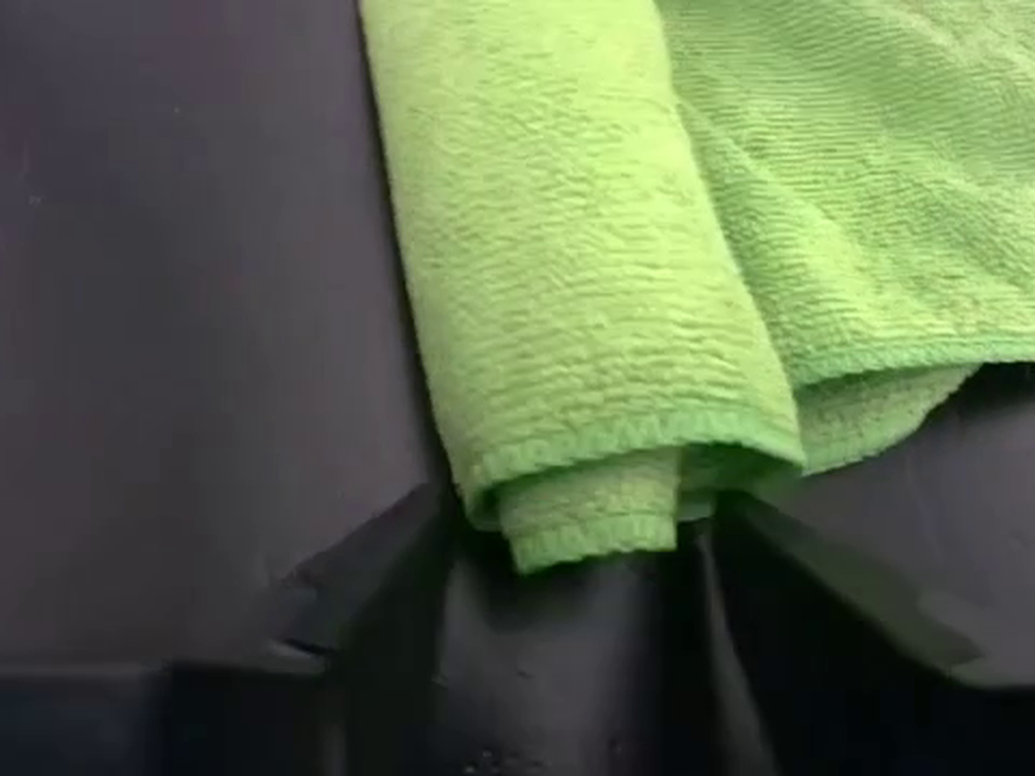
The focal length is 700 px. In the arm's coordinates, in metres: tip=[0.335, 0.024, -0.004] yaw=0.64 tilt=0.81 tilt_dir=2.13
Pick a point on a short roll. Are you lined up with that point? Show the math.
Short roll: at (561, 324)
Going straight down, the gripper lands at: (589, 510)
Offset right in the image ≈ -0.007 m
Offset up in the image ≈ 0.020 m
Image right, in the arm's axes = (cos(yaw), sin(yaw)) = (cos(0.64), sin(0.64)) = (0.802, 0.597)
Image up, in the arm's axes = (-sin(yaw), cos(yaw)) = (-0.597, 0.802)
Move = offset right × image right + offset up × image up = -0.007 × (0.802, 0.597) + 0.020 × (-0.597, 0.802) = (-0.018, 0.012) m
Target = tip + move = (0.335, 0.024) + (-0.018, 0.012) = (0.317, 0.036) m
Length of the move = √((-0.018)² + 0.012²) = 0.022 m
Lined up (within 0.02 m)? 0.022 ≥ 0.02, so no
